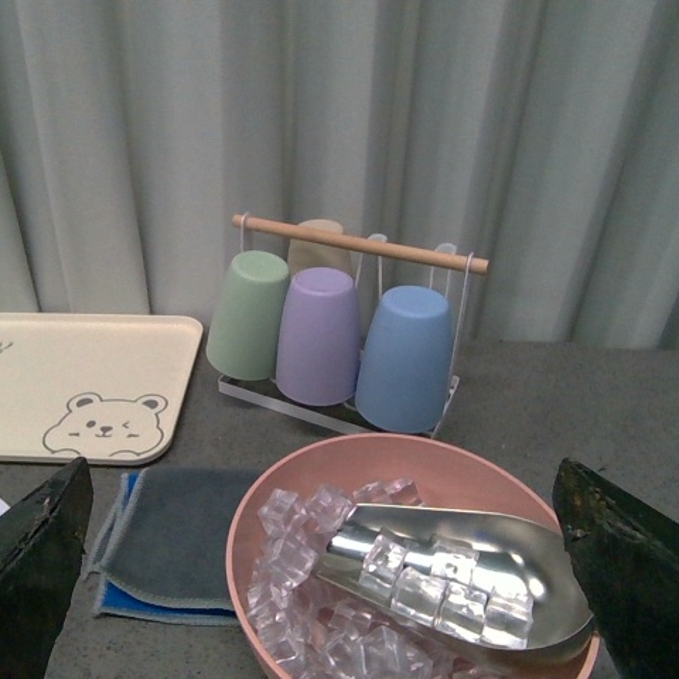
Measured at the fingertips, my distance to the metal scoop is 26.4 cm.
